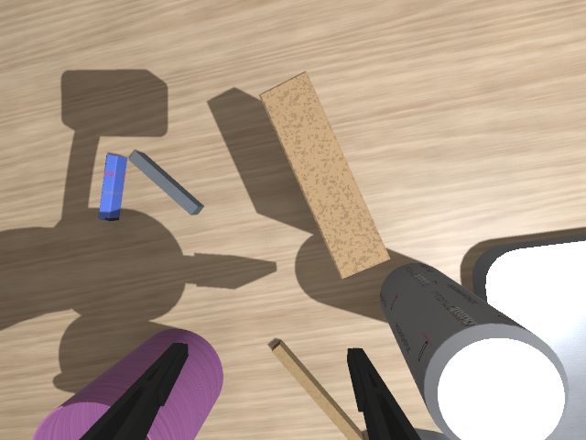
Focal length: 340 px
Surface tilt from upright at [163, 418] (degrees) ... 0
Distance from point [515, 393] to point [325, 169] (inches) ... 4
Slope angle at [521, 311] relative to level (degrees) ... 0
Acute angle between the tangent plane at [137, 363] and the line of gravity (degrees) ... 0
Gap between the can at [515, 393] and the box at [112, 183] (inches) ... 9
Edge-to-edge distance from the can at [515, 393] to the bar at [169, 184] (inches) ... 6
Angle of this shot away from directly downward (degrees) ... 7
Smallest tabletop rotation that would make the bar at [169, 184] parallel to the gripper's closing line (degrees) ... 39
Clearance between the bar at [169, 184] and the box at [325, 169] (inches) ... 3
